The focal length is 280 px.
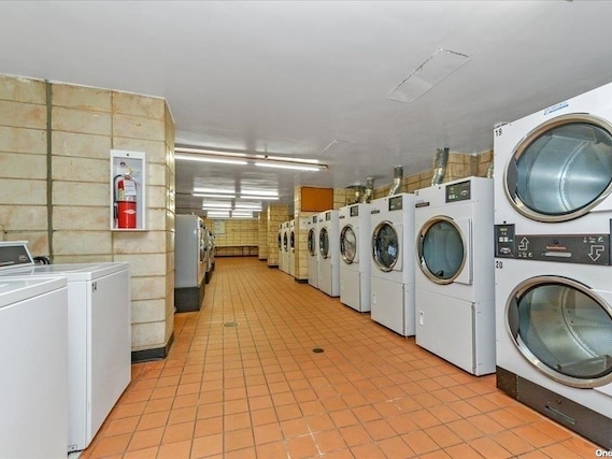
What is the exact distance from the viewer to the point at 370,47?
2.10m

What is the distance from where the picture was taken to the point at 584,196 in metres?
1.74

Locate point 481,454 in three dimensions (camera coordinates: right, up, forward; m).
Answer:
(1.03, -1.32, 1.63)

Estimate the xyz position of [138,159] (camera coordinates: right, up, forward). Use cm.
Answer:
(-169, 71, 288)

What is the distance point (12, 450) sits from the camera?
3.37ft

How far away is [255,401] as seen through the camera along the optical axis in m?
2.20

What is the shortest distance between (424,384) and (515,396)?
2.15 ft

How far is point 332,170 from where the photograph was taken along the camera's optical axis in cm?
596

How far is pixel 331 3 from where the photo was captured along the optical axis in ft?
5.57

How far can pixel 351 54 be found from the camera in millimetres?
2188

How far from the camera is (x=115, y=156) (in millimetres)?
2766

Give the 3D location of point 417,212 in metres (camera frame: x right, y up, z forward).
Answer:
(1.28, 0.20, 3.19)

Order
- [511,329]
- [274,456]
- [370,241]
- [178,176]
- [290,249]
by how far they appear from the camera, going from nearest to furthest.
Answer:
[274,456] → [511,329] → [370,241] → [178,176] → [290,249]

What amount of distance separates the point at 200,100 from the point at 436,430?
352 cm

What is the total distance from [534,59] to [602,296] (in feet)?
6.24

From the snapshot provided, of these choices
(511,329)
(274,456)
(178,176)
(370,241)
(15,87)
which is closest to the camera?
(274,456)

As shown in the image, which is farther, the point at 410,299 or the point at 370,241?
the point at 370,241

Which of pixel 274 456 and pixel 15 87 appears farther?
pixel 15 87

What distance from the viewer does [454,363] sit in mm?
2698

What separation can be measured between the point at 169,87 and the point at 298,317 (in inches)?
137

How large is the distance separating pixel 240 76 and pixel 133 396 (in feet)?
9.33

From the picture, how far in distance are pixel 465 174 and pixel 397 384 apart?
3899mm

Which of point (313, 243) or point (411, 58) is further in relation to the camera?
point (313, 243)
